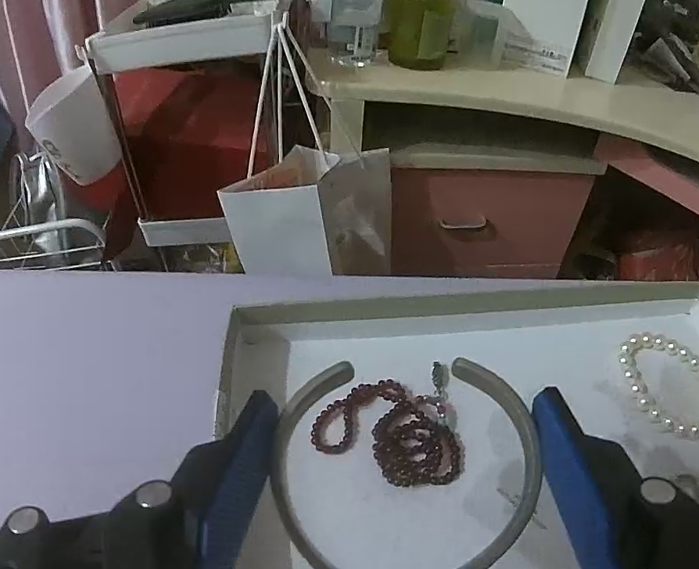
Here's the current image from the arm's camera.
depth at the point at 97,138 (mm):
444
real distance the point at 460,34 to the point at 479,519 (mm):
551
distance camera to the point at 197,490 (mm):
73
